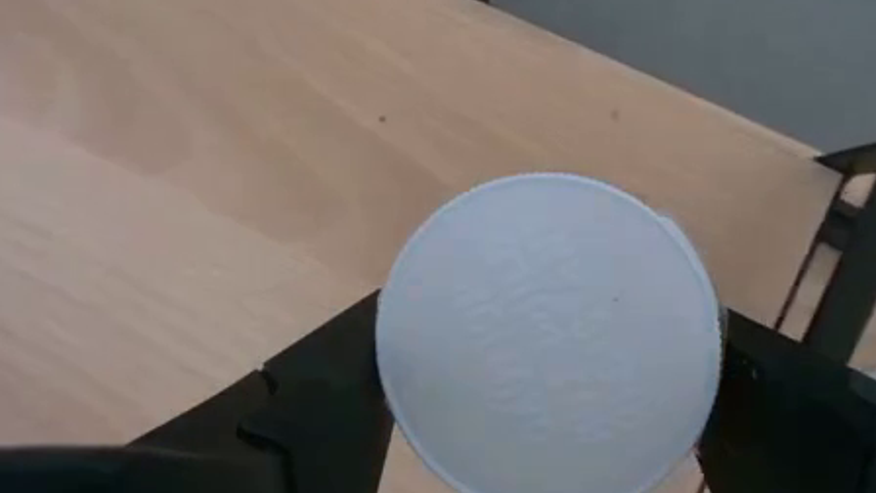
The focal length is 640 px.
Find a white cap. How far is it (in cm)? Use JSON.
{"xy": [548, 319], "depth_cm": 8.5}
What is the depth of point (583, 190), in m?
0.085
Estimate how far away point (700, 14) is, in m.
1.047
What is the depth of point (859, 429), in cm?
6.2
